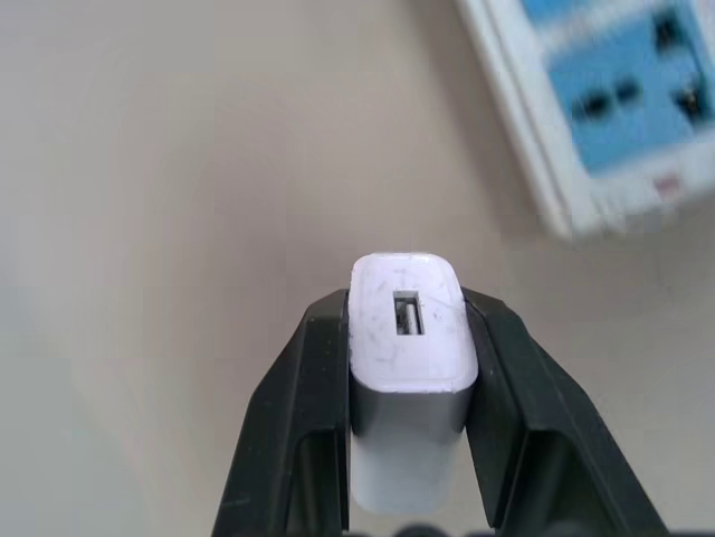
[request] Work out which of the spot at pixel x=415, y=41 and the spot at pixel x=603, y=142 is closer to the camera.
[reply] The spot at pixel x=603, y=142
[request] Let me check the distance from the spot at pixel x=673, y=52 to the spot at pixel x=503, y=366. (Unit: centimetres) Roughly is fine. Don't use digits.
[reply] Nine centimetres
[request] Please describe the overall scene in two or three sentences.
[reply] A black two-fingered gripper holds a small white block-shaped object, which resembles a USB charger, with a rectangular slot in its top face. Behind it is a plain, pale beige surface that is out of focus. At the upper right, a blurry white item with blue panels and dark socket-like holes is partly in view.
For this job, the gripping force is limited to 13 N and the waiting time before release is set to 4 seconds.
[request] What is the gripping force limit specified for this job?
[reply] The gripping force limit is 13 N.
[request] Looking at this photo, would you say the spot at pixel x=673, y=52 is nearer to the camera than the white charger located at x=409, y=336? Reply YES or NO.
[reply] NO
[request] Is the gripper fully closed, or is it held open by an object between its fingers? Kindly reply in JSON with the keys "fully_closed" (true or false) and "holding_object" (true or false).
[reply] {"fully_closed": false, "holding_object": true}
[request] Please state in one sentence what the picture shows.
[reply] The picture shows a black gripper grasping a white charger-like object above a pale surface, with a blurred white and blue socket unit in the upper right corner.
